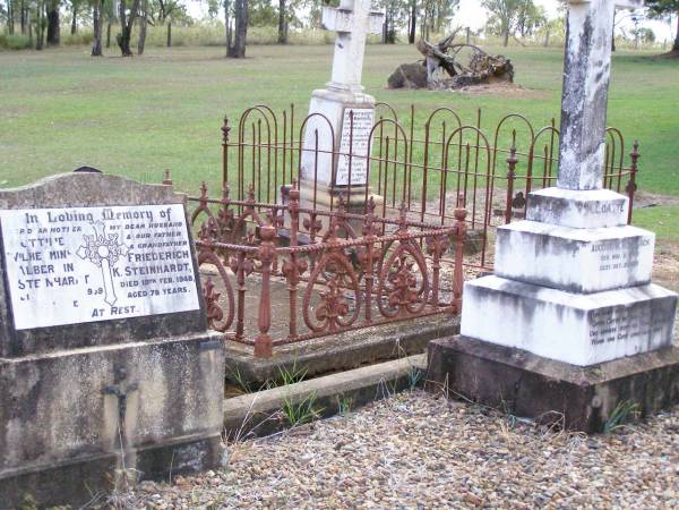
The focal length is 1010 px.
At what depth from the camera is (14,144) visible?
1995 centimetres

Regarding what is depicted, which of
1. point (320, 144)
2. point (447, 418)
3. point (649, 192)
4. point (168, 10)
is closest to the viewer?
point (447, 418)

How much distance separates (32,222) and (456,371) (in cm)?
271

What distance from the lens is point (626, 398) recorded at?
570 cm

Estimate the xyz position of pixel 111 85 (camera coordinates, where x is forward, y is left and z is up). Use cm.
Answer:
(3130, 706, 524)

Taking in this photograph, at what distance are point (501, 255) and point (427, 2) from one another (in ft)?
232

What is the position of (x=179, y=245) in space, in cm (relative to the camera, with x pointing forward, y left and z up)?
(494, 78, 5)

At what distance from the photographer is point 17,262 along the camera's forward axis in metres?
4.41

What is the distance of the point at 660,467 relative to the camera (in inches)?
201

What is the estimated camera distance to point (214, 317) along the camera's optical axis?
6445mm

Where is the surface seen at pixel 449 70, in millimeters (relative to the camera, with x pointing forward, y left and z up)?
(30000, -3274, 5456)

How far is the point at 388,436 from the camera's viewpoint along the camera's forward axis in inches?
213

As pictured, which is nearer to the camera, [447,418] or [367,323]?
[447,418]

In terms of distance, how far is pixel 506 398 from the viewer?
19.0 ft

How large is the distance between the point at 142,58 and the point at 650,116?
27.1 m

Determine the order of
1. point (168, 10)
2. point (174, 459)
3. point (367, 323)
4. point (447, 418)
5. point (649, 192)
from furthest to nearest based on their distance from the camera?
point (168, 10), point (649, 192), point (367, 323), point (447, 418), point (174, 459)

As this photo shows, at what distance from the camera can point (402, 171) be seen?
55.5 ft

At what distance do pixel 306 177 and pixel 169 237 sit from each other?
251 inches

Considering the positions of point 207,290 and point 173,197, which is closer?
point 173,197

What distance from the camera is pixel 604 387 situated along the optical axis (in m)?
5.54

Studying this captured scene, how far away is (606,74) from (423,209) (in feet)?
16.6

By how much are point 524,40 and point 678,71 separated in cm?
3256
